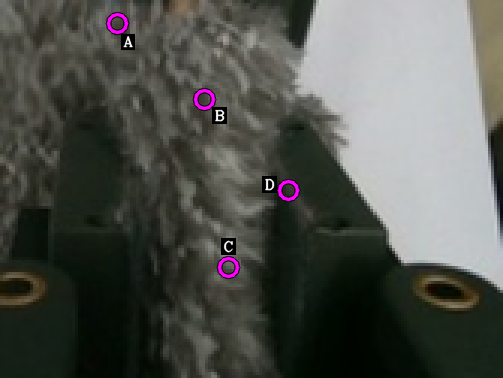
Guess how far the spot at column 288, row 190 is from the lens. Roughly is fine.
0.08 m
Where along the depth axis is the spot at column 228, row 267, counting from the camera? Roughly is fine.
0.08 m
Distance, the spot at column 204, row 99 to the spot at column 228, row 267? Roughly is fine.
0.02 m
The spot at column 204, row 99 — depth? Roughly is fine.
0.09 m
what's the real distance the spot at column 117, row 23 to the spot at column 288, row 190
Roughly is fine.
0.03 m
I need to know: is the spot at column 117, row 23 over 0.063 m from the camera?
yes
